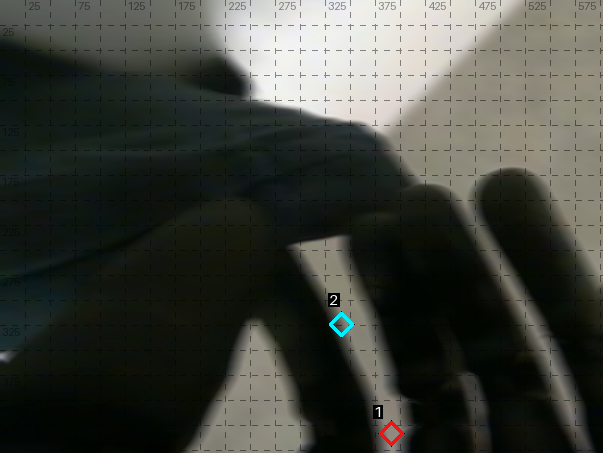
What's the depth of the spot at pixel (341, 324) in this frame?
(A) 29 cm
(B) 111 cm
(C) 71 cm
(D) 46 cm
C
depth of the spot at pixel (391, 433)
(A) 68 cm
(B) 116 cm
A
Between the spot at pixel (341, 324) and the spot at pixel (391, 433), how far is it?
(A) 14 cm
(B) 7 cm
A
